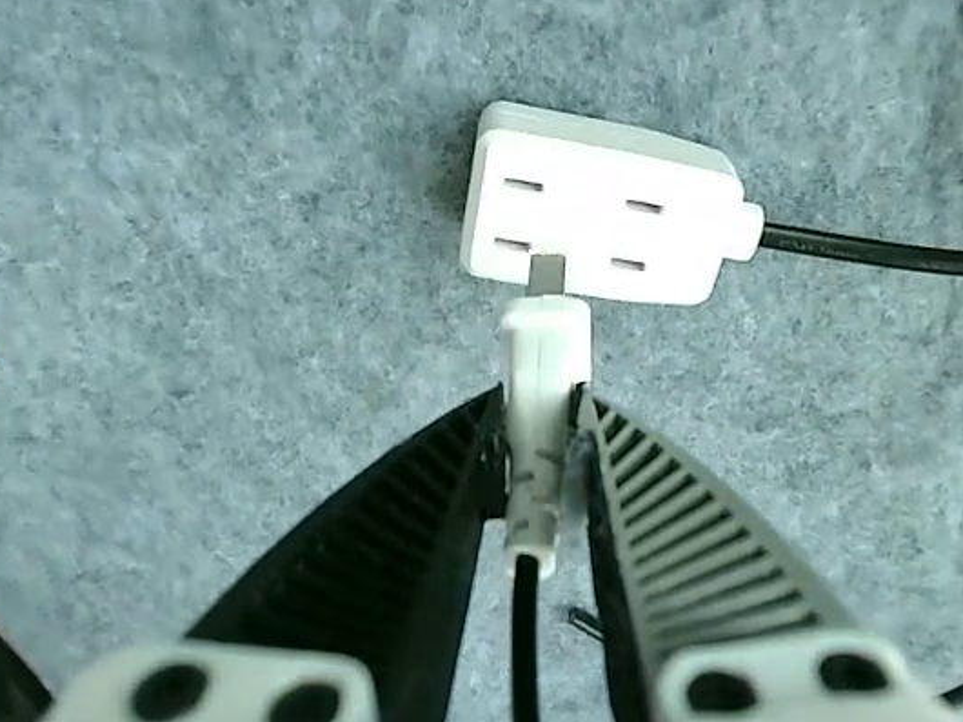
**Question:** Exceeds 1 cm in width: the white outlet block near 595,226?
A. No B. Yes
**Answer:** B

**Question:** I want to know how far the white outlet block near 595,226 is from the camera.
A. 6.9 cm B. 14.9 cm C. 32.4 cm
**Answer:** B

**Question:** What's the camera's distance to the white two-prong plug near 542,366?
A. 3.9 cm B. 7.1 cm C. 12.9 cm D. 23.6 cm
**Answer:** C

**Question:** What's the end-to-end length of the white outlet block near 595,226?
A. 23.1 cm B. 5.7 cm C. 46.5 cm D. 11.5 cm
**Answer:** B

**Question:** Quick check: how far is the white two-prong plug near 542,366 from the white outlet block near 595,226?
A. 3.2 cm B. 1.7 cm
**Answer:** A

